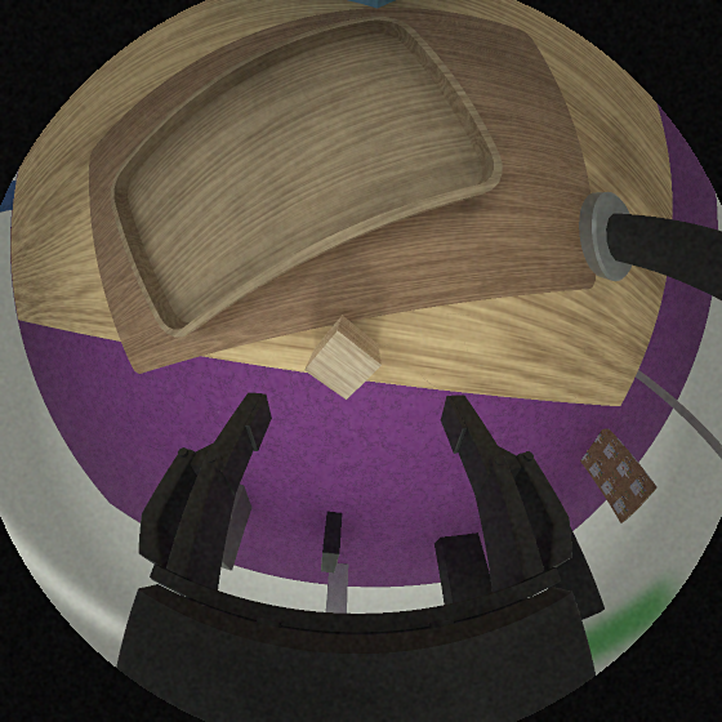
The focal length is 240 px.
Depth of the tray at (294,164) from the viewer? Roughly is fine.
The depth is 13 centimeters.
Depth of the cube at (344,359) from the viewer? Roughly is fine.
The depth is 16 centimeters.
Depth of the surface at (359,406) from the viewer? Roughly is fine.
The depth is 106 centimeters.
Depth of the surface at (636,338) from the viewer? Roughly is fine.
The depth is 18 centimeters.
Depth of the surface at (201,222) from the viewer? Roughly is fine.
The depth is 14 centimeters.
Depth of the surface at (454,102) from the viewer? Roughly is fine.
The depth is 9 centimeters.
